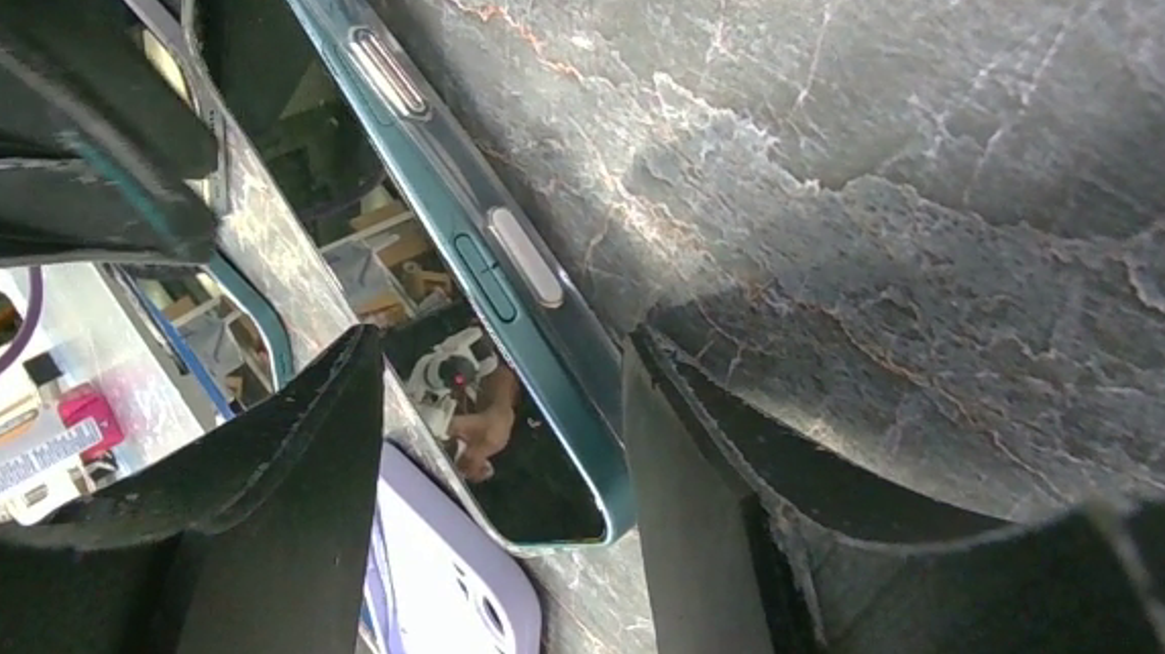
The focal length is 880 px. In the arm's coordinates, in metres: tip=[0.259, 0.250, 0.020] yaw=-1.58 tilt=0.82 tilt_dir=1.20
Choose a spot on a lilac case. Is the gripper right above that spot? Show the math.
Lilac case: at (455, 616)
Spot straight below the gripper: (526, 326)
Gap right in the picture ~ -0.046 m
Gap up in the picture ~ -0.163 m
Picture right, in the arm's axes = (cos(yaw), sin(yaw)) = (cos(-1.58), sin(-1.58)) = (-0.009, -1.000)
Picture up, in the arm's axes = (-sin(yaw), cos(yaw)) = (1.000, -0.009)
Move = gap right * picture right + gap up * picture up = -0.046 * (-0.009, -1.000) + (-0.163) * (1.000, -0.009) = (-0.163, 0.047) m
New position = tip + move = (0.259, 0.250) + (-0.163, 0.047) = (0.096, 0.297) m
Length of the move = sqrt((-0.163)**2 + 0.047**2) = 0.170 m
Lined up (within 0.02 m)? 0.170 >= 0.02, so no
